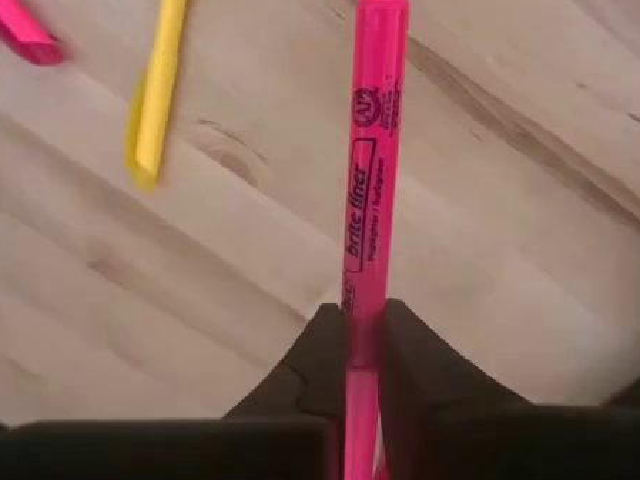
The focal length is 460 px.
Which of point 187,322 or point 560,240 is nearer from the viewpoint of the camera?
point 560,240

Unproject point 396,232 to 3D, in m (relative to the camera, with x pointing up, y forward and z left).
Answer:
(0.003, 0.225, -0.037)

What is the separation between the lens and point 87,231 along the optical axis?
0.780 ft

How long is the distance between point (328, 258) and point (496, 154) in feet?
0.302

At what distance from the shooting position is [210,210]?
228 mm

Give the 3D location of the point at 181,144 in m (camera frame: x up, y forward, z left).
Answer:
(0.045, 0.215, 0.065)

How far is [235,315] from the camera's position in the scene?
25.2 centimetres

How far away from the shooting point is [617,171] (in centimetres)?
20.6

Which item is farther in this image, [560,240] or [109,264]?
[109,264]

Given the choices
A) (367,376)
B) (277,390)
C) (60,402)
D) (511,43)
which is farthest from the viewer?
(60,402)

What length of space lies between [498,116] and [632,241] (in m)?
0.090

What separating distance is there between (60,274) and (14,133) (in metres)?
0.077

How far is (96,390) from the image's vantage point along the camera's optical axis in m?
0.283

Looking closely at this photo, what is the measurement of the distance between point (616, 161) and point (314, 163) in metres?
0.133

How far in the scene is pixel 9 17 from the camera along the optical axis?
0.189 meters

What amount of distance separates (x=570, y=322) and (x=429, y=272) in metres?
0.079

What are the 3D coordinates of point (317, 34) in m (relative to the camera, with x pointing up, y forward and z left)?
(0.085, 0.192, 0.001)

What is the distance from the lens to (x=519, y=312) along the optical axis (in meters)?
0.238

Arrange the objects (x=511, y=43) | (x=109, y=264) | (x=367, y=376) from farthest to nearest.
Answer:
(x=109, y=264), (x=511, y=43), (x=367, y=376)

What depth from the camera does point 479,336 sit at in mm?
245

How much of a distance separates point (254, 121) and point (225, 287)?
0.292 feet

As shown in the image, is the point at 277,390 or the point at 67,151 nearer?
the point at 277,390

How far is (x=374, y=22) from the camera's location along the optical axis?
0.079 meters
